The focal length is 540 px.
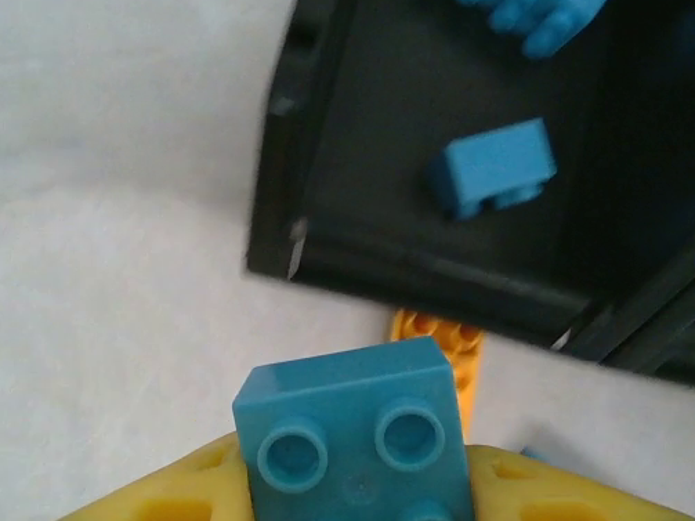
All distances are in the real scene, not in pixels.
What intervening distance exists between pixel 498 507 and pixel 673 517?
0.02m

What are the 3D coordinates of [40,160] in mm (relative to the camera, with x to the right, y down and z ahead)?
(-108, -35, 194)

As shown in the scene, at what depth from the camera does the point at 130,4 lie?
198mm

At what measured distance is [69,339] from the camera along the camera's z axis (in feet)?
0.63

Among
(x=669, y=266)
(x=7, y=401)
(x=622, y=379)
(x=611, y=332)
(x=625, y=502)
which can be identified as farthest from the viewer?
(x=622, y=379)

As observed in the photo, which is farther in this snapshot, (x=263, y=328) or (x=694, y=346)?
(x=263, y=328)

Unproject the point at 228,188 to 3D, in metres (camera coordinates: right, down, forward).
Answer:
(-0.043, -0.026, 0.199)

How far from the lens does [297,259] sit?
163mm

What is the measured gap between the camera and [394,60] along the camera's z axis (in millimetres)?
203

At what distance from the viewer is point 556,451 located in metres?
0.21

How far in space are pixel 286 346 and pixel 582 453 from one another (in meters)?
0.12

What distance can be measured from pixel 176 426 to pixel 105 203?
8.3 centimetres

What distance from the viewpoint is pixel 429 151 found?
0.20 metres

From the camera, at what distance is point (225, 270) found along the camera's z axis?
0.20 m

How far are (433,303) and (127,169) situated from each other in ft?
0.39

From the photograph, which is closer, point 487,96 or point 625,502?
point 625,502

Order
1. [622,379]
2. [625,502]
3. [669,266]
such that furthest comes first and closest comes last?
[622,379] > [669,266] > [625,502]

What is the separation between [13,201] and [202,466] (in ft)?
0.51

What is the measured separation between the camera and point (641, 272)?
5.94 inches

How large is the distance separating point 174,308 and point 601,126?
167 millimetres

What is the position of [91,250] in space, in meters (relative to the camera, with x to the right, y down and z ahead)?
(-0.090, -0.003, 0.194)

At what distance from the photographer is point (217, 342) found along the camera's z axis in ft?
0.65

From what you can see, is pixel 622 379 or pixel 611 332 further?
pixel 622 379
